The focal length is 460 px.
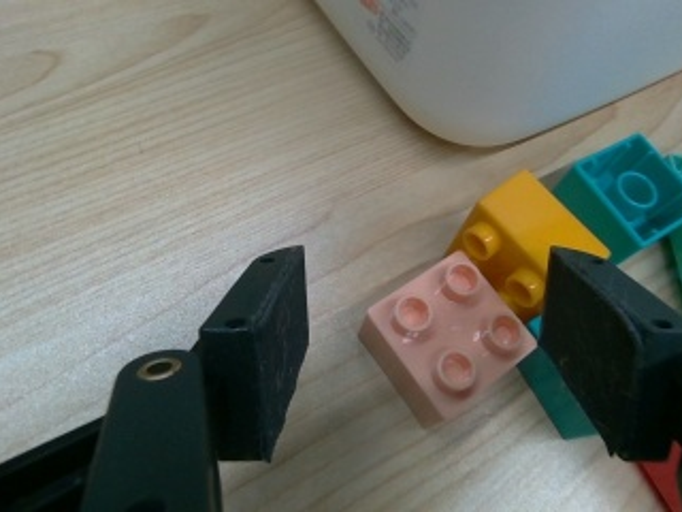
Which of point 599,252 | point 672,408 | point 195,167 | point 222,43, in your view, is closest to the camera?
point 672,408

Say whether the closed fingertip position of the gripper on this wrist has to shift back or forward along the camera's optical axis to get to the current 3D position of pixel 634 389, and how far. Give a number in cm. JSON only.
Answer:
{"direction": "back", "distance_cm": 4.6}

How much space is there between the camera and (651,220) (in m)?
0.14

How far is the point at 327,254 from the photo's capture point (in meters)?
0.14

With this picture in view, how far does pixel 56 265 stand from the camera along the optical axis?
12.9 cm

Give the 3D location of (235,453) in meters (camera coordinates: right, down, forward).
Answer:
(-0.017, 0.031, 0.075)

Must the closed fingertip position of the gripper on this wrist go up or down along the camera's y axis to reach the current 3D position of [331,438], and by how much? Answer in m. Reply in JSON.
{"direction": "down", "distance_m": 0.038}

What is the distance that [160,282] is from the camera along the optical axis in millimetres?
130

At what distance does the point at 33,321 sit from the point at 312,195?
0.08 m

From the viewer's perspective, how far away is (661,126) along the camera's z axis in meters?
0.18

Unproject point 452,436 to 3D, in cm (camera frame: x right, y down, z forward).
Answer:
(2.9, 4.7, 11.8)

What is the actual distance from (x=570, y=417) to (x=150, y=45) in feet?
0.58

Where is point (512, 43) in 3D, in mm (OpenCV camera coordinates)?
(42, -52, 109)

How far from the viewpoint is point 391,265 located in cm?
13.8

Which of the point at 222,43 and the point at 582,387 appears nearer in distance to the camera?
the point at 582,387

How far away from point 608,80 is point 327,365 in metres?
0.12

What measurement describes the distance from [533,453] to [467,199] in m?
0.08

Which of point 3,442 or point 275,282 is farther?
point 3,442

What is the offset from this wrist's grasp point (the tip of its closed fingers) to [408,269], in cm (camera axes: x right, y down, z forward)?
(0.1, -0.4, 2.6)

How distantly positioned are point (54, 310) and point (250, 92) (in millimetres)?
90

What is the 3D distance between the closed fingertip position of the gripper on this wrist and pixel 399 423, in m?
0.04

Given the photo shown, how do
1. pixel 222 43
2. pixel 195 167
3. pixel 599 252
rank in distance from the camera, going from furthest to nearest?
pixel 222 43, pixel 195 167, pixel 599 252

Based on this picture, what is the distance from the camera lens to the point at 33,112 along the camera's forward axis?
14.9 centimetres

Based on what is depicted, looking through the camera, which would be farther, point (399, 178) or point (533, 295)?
point (399, 178)

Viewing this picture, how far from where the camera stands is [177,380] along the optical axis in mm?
66

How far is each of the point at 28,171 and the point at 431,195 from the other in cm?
12.0

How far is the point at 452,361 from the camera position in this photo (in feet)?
0.35
